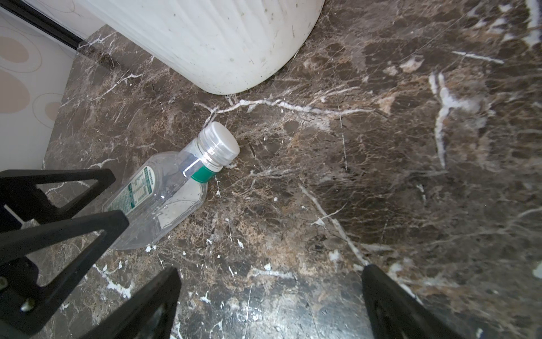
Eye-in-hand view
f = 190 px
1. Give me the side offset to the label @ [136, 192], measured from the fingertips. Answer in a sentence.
For the fingers to line up with the label @ [136, 192], the hand should shift 13.2 cm left.
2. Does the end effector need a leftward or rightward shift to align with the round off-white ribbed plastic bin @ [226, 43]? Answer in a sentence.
To line up with the round off-white ribbed plastic bin, the gripper must shift left.
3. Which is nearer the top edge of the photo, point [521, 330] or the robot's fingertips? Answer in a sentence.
The robot's fingertips are nearer the top of the photo than point [521, 330].
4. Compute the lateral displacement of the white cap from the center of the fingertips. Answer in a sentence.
With respect to the gripper tips, the lateral displacement of the white cap is 4.4 cm left.
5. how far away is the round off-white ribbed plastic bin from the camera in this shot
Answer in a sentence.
From the viewpoint of this photo, the round off-white ribbed plastic bin is 16.6 cm away.
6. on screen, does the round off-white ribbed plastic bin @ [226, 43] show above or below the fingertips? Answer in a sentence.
The round off-white ribbed plastic bin @ [226, 43] appears above the fingertips in the image.
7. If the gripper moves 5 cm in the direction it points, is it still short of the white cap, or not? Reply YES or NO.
YES.
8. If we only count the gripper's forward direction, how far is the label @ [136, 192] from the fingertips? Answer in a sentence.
The gripper's remaining advance to be level with the label @ [136, 192] is 9.8 cm.
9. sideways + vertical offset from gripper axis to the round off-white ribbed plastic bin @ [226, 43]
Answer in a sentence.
Aligning the claw with the round off-white ribbed plastic bin @ [226, 43] in the tool frame takes 3.6 cm left and 10.4 cm up.
